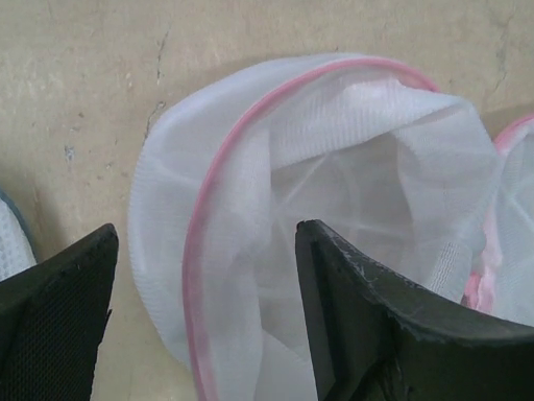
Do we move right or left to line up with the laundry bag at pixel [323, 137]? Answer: right
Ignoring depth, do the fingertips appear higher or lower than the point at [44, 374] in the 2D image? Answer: higher
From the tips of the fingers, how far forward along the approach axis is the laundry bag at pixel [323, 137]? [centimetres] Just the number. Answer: 6.6
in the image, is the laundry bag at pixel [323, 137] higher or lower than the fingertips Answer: higher
